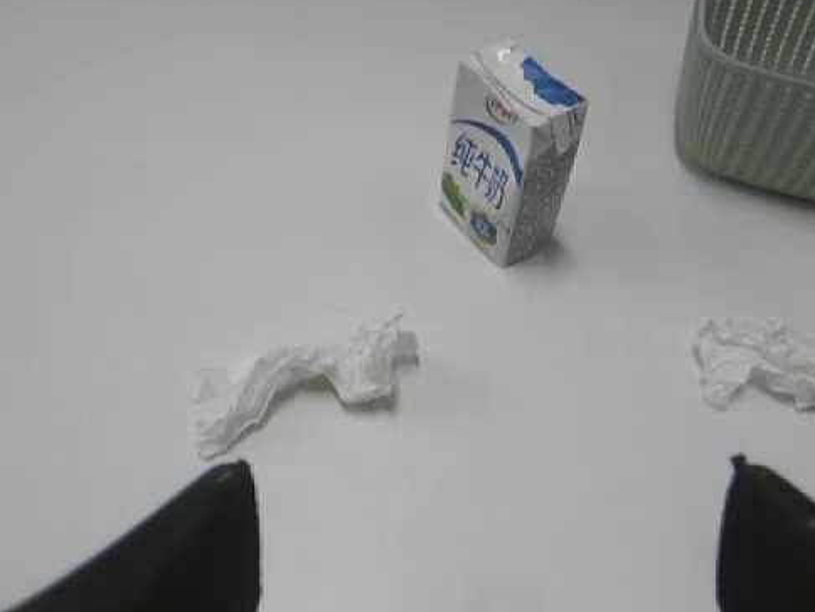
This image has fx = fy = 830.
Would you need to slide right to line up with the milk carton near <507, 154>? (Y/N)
Y.
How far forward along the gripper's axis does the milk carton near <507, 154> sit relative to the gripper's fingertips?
Around 310 millimeters.
